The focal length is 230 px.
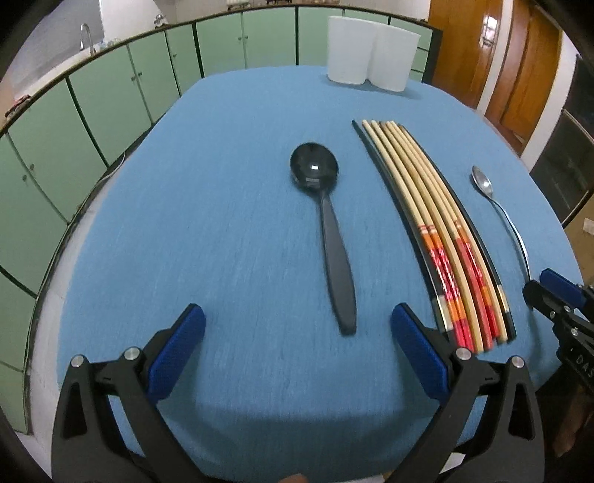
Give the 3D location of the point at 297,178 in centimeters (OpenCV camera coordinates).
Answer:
(0.0, -4.6, 16.0)

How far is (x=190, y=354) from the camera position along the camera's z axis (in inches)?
3.73

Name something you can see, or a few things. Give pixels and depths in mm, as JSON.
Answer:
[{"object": "chopsticks", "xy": [438, 230], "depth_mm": 142}, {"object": "black plastic spoon", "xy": [323, 208], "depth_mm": 147}]

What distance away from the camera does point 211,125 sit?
9.11 inches

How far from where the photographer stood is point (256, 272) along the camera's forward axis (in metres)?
0.131

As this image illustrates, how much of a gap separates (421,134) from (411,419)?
283 millimetres

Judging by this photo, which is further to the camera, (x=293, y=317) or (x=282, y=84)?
(x=282, y=84)

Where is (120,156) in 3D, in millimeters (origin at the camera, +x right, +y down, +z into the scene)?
(-1127, -553, 1044)

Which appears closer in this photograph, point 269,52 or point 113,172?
point 113,172

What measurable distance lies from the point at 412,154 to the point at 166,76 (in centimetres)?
191.6

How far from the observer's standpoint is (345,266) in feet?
0.411

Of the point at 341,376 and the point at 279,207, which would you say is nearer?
the point at 341,376

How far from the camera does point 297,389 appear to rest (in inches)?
3.78

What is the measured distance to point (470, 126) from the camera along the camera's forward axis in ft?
0.885

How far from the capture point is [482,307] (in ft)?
0.351

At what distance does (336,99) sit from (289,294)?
0.278 metres

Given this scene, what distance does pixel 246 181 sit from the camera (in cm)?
17.3

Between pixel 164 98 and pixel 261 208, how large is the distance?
6.026 feet
